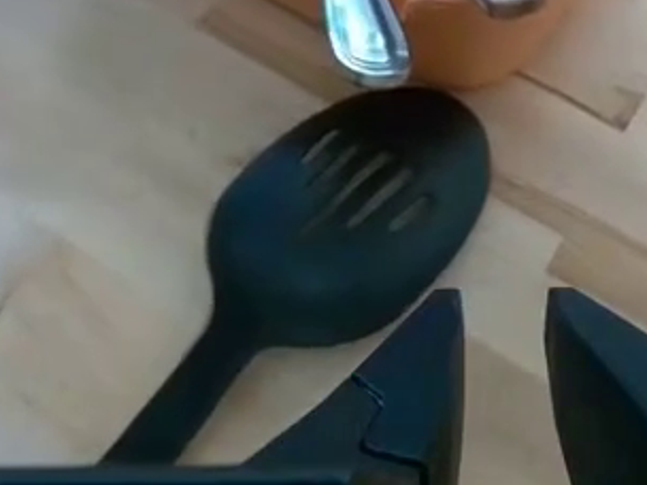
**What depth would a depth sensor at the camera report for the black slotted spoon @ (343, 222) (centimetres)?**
20.5 centimeters

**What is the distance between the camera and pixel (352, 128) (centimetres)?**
22.1 centimeters

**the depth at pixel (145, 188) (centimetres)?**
24.9 centimeters

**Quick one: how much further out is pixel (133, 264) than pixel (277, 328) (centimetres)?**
4.0 centimeters

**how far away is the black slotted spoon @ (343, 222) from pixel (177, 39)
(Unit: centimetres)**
10.8 centimeters

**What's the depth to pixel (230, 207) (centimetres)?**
21.5 centimeters

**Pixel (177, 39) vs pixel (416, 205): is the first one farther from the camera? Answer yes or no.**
yes

